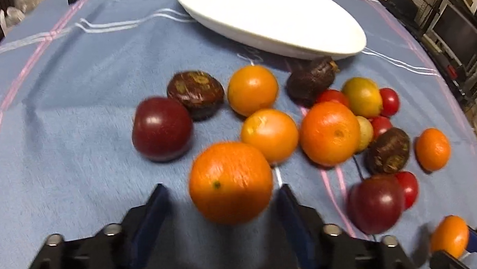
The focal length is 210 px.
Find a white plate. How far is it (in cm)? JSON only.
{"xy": [272, 13], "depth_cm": 25.1}
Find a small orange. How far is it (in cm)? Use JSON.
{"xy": [231, 178], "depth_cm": 9.5}
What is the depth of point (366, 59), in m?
0.23
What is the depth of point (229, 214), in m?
0.10
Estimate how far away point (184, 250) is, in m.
0.10
